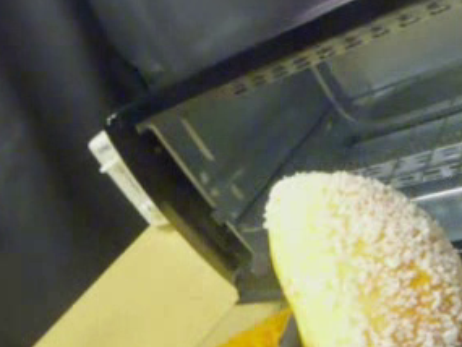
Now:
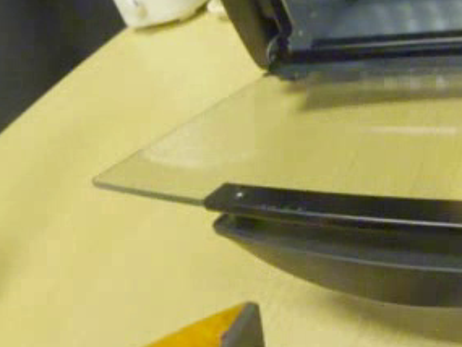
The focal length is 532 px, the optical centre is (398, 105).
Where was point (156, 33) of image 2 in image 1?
hidden
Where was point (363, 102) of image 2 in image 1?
hidden
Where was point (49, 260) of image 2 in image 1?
out of view
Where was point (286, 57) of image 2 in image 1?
[252, 282]
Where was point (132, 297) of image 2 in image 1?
out of view
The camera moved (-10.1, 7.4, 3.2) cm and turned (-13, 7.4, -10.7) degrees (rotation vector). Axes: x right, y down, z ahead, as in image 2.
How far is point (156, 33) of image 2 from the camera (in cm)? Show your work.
Same point in image 1: hidden, so can't triangulate
Depth ≈ 60.4 cm
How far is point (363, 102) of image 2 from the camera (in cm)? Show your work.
Same point in image 1: hidden, so can't triangulate
Depth ≈ 34.1 cm
